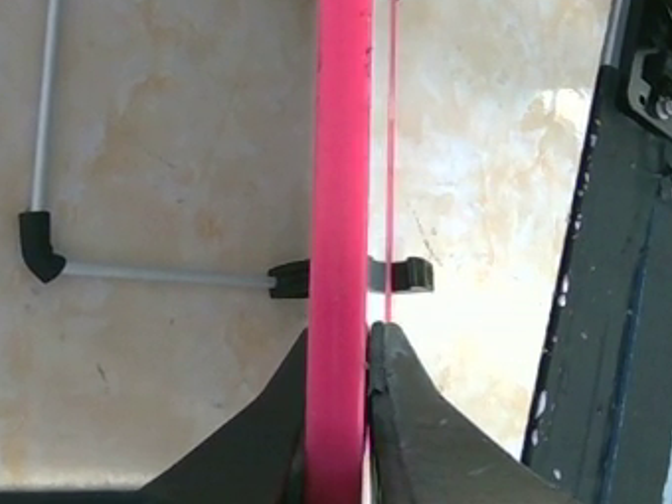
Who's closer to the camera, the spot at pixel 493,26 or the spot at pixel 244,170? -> I'd say the spot at pixel 244,170.
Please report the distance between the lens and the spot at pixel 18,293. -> Its depth is about 12.0 inches.
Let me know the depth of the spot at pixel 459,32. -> It's about 17.4 inches away.
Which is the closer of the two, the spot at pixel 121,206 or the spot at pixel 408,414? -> That would be the spot at pixel 408,414.
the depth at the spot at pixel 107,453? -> 12.5 inches or so.
